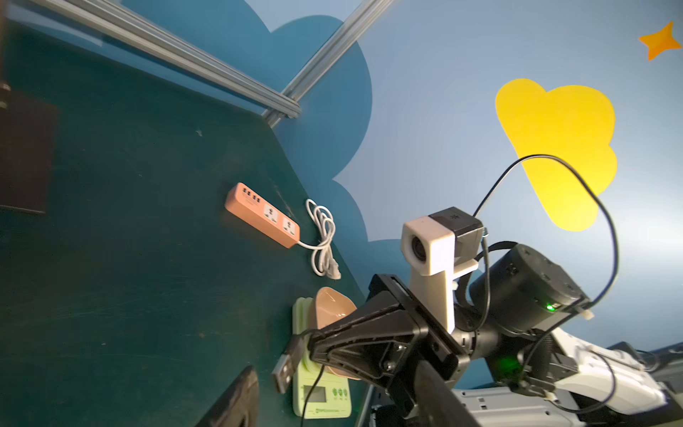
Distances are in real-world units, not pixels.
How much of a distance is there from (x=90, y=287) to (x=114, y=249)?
4.3cm

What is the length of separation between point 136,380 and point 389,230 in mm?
575

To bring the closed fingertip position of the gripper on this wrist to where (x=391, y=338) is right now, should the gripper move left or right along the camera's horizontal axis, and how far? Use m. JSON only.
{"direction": "right", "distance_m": 0.042}

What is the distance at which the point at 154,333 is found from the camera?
26.0 centimetres

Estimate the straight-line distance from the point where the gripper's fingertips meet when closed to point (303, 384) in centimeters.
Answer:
31.7

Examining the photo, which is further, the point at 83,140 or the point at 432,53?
the point at 432,53

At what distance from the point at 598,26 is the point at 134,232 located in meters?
0.828

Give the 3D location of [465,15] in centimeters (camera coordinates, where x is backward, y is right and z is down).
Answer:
(-52.0, 27.9, -44.1)

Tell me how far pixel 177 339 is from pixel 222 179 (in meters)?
0.269

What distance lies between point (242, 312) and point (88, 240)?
7.48 inches

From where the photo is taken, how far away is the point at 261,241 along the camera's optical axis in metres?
0.456

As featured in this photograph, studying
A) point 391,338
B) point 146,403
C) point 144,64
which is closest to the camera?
point 391,338

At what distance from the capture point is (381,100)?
621 mm

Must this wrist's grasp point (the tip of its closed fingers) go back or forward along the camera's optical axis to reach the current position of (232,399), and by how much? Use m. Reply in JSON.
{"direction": "back", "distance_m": 0.020}

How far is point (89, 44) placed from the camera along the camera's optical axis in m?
0.343

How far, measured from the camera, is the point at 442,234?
0.527 ft

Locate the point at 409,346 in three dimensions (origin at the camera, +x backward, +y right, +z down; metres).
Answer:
(-0.188, 0.057, 0.084)

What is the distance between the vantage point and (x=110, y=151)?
0.307 m

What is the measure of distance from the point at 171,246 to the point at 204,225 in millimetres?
61

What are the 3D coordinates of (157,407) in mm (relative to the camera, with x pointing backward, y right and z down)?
(-235, -178, 162)

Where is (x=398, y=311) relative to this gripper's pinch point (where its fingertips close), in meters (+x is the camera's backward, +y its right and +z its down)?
(-0.102, 0.051, 0.012)

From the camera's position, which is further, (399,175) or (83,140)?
(399,175)

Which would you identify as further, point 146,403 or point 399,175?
point 399,175

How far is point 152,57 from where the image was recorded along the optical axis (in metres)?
0.396

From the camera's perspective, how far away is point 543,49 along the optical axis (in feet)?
1.578

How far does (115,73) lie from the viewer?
0.365 m

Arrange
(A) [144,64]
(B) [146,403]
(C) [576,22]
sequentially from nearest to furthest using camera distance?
(B) [146,403], (A) [144,64], (C) [576,22]
